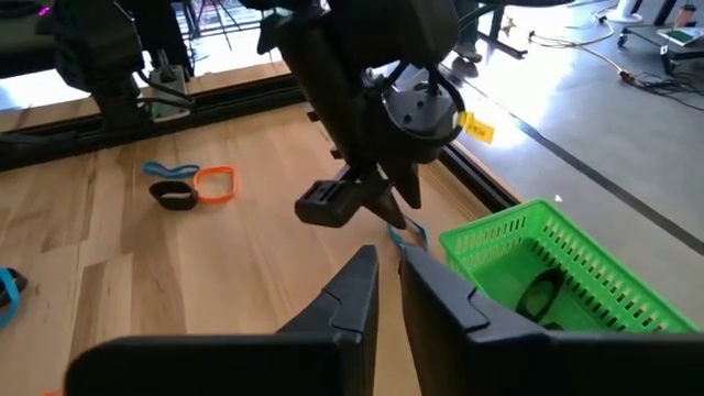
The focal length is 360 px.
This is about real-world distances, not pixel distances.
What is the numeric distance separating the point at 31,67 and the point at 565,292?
3.030 feet

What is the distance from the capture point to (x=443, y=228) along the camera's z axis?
0.372 m

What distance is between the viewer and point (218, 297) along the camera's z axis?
1.044 feet

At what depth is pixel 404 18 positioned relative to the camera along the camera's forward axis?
211 millimetres

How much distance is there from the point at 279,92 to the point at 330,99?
0.325 meters

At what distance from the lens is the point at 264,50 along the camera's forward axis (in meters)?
0.280

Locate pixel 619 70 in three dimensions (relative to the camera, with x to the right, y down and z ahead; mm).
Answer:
(1841, -895, 2495)

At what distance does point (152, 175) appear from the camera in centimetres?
44.6

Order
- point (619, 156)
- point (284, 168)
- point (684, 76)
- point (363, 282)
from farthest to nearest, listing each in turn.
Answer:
point (684, 76) → point (619, 156) → point (284, 168) → point (363, 282)

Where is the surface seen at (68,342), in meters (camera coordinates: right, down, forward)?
(-0.238, 0.119, 0.289)

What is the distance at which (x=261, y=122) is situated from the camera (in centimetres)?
53.4

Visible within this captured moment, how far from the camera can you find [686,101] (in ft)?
7.214

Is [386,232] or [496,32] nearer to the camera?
[386,232]

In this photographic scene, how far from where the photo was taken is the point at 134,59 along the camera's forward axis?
0.450 metres

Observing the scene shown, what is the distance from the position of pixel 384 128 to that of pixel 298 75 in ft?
0.254

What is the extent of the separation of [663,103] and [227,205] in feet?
9.072

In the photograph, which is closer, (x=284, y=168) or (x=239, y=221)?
(x=239, y=221)
